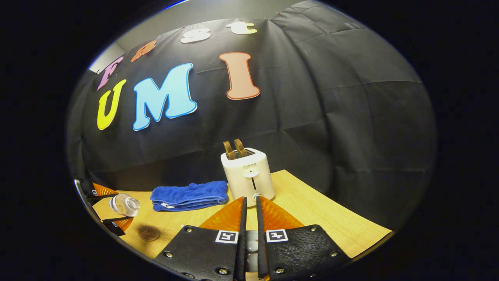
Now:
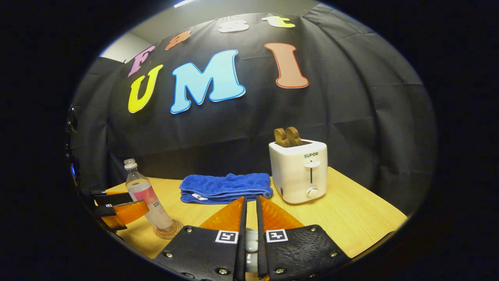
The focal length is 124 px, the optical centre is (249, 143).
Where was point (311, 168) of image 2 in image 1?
[251, 177]
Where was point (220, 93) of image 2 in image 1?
[175, 109]
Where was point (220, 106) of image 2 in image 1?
[175, 122]
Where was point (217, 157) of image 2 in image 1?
[178, 169]
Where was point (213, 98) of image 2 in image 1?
[169, 115]
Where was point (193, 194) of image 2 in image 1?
[162, 203]
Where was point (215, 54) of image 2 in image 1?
[172, 68]
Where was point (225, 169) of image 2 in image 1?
[187, 179]
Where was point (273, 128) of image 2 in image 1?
[223, 140]
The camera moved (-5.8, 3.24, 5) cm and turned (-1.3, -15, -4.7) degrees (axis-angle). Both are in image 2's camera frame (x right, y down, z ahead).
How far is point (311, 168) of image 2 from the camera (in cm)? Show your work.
Match in image 1: (251, 177)
Lens distortion: too large to triangulate
Depth ≈ 24.9 cm
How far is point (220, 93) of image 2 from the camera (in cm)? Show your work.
Match in image 1: (175, 109)
Lens distortion: too large to triangulate
Depth ≈ 44.9 cm
